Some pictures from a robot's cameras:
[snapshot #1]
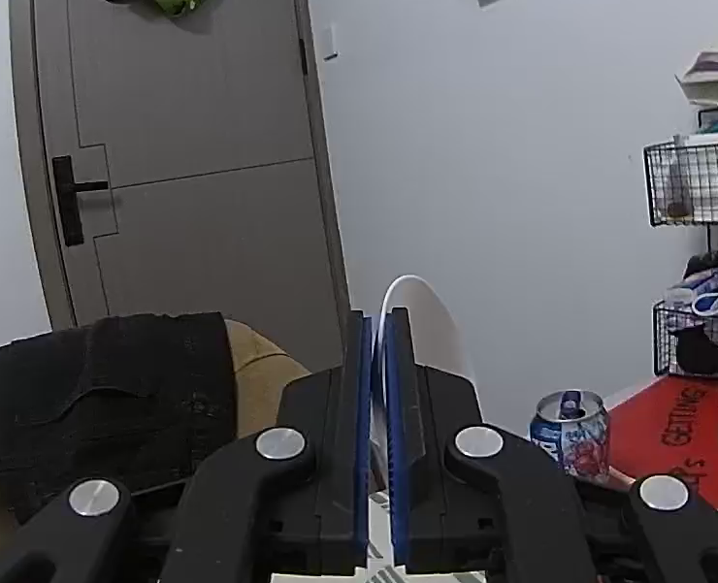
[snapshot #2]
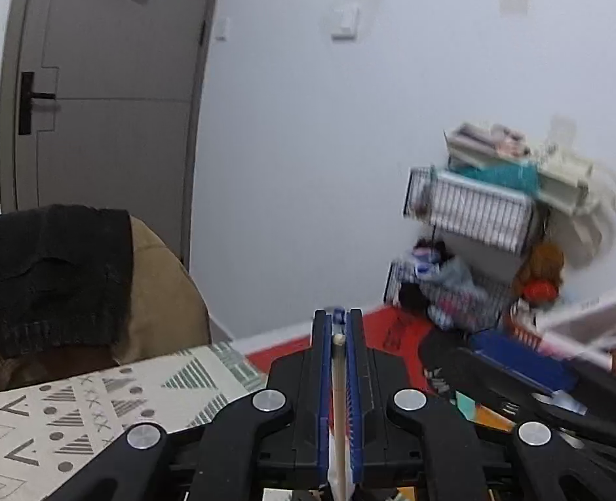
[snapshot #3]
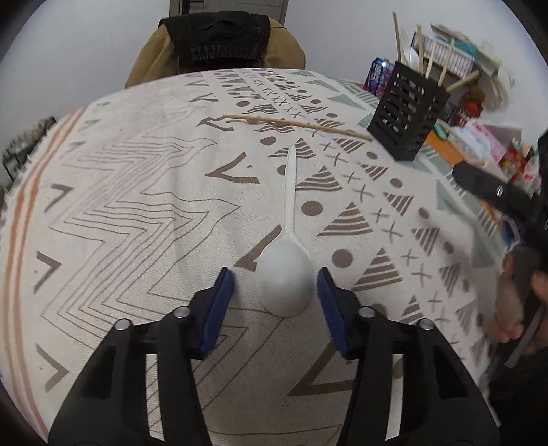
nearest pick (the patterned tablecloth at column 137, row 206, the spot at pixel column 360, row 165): the patterned tablecloth at column 137, row 206
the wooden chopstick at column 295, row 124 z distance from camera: 0.8 feet
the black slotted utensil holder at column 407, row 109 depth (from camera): 0.7 feet
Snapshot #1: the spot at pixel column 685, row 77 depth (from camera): 2.0 feet
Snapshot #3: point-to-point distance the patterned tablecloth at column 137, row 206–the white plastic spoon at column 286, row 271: 0.4 feet
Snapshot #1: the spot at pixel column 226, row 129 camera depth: 5.3 feet
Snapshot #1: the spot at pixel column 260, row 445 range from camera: 0.3 feet
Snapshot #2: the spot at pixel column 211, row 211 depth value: 5.6 feet
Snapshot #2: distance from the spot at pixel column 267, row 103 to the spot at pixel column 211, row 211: 1.9 feet
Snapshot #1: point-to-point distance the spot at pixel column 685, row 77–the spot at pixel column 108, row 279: 4.8 feet
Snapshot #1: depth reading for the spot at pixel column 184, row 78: 5.1 feet
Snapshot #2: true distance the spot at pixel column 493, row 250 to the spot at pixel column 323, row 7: 2.8 feet
